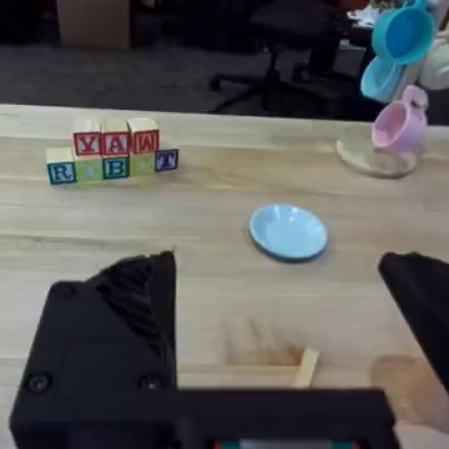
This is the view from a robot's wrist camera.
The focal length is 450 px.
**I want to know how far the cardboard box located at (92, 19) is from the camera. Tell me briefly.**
Estimated at 2.9 metres.

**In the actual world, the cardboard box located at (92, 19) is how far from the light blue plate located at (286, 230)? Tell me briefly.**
roughly 2.9 metres

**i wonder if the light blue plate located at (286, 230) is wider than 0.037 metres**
yes

